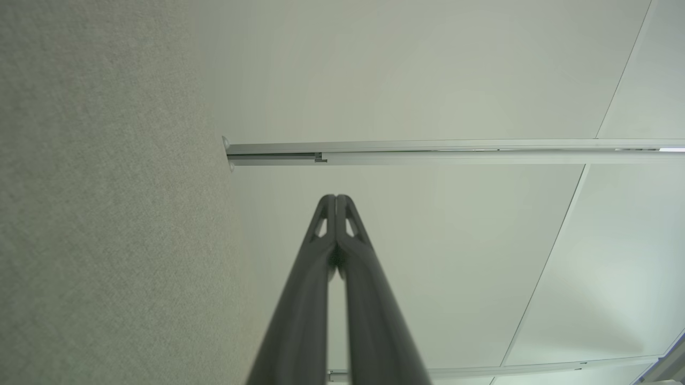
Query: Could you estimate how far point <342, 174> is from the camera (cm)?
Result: 74.4 centimeters
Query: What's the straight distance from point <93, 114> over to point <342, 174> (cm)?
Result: 60.0 centimeters
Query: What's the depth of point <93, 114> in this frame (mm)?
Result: 167 millimeters
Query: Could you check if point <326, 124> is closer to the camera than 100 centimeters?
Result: Yes
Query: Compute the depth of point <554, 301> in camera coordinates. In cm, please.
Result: 95.6 centimeters
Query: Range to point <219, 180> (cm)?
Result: 35.1 centimeters
